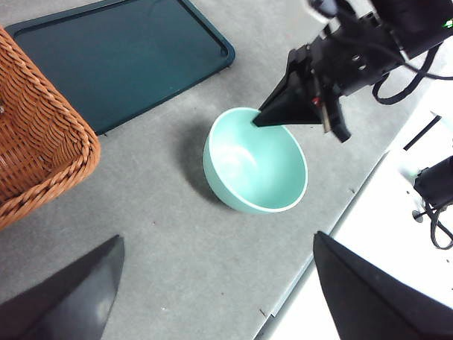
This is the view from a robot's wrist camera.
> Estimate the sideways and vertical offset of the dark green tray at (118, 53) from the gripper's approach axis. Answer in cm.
12.8 cm to the left, then 4.9 cm up
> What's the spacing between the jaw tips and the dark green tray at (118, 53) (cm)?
About 36.7 cm
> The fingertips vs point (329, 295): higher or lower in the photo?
Higher
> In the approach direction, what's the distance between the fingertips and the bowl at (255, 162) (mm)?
About 283 mm
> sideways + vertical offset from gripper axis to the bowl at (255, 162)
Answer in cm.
4.3 cm to the right, then 7.5 cm down
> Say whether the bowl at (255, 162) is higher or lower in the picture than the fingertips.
Higher
